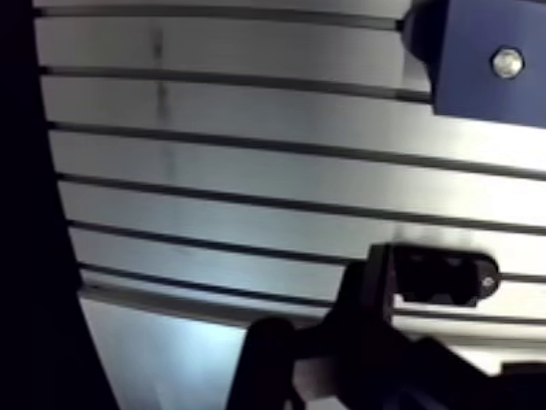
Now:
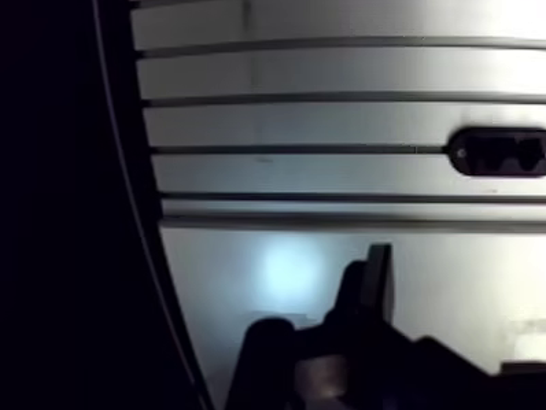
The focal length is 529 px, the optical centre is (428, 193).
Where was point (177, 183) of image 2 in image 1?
[96, 257]
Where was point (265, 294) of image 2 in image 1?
[187, 369]
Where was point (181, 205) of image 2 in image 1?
[102, 279]
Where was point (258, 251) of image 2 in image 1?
[179, 334]
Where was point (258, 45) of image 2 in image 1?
[176, 136]
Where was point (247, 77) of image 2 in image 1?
[164, 168]
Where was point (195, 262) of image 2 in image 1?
[118, 333]
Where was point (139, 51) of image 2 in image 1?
[51, 122]
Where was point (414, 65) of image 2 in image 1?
[347, 178]
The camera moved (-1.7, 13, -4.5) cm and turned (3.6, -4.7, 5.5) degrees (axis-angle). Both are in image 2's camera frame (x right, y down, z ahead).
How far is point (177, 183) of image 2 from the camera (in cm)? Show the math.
Match in image 1: (96, 257)
Lens distortion: too large to triangulate
Estimated depth ~ 50.0 cm
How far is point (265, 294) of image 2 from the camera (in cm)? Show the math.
Match in image 1: (187, 369)
Lens distortion: too large to triangulate
Estimated depth ~ 54.0 cm
